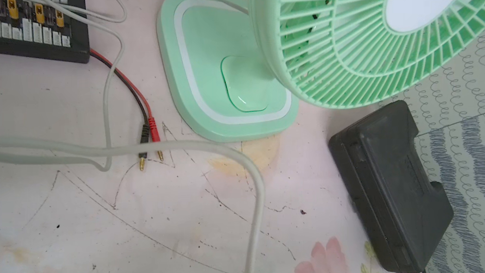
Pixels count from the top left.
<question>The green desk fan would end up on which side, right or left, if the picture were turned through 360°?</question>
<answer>right</answer>
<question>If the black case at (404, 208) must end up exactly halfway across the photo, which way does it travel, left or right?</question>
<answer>left</answer>
